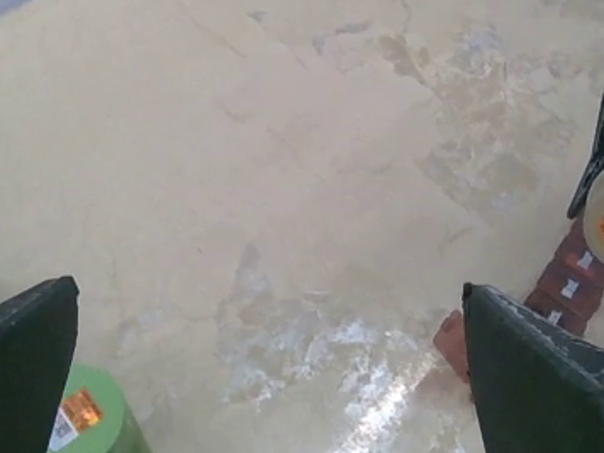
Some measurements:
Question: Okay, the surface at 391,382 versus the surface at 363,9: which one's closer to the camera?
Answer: surface at 391,382

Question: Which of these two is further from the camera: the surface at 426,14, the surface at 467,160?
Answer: surface at 426,14

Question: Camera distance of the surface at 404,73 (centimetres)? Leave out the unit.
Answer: 58.6

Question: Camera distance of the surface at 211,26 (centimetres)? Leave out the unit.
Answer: 61.7

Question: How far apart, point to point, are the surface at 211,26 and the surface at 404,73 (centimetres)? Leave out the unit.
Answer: 18.8

